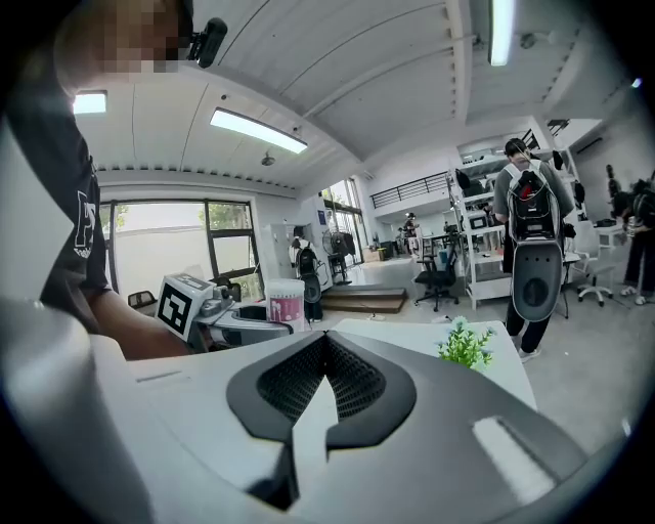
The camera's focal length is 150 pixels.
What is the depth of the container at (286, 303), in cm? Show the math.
Physical size ≈ 4.7 cm
Edges: (267, 304), (303, 304)
Apparent size = 303 − 267 = 36 px
Depth = focal length × physical size / apparent size = 150 × 4.7 / 36 = 19.6 cm
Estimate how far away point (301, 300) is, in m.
0.201
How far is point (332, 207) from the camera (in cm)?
495.1
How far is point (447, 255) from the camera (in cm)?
337.8
